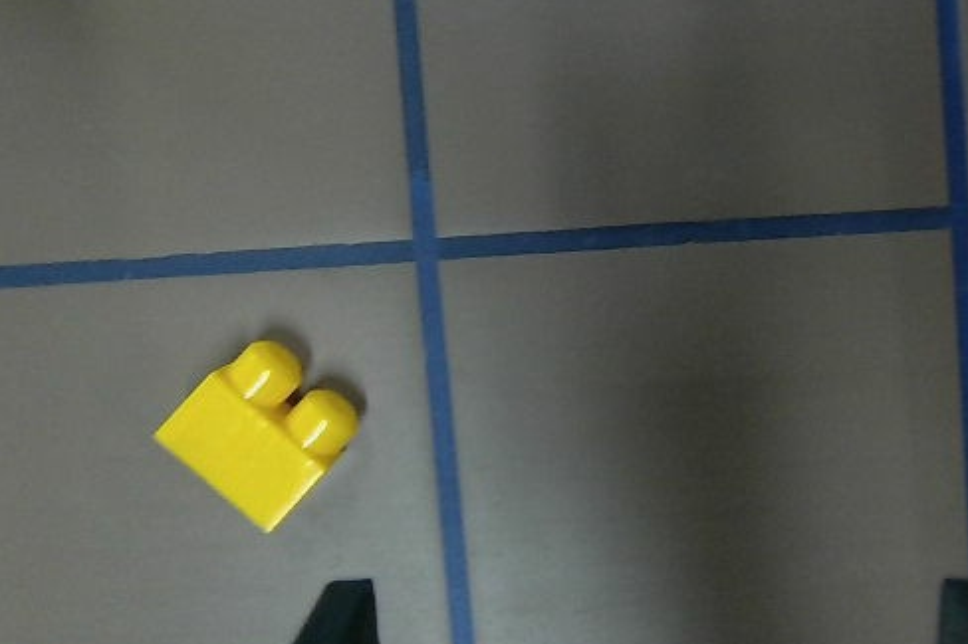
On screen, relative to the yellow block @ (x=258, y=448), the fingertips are lower.
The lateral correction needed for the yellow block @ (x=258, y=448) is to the left.
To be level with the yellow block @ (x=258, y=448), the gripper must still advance 215 mm.
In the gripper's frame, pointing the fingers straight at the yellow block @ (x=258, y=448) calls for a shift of 152 mm to the left and 43 mm down.
